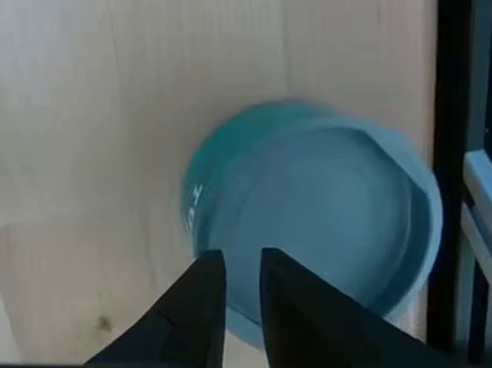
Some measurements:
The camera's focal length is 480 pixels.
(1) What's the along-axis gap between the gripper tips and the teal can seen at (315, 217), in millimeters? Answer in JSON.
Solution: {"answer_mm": 27}
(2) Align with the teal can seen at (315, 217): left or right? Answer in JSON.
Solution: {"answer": "right"}
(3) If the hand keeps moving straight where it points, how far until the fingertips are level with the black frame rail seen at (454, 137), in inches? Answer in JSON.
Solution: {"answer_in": 2.1}
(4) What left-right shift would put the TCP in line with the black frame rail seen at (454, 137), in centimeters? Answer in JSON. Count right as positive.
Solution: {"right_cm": 7.4}
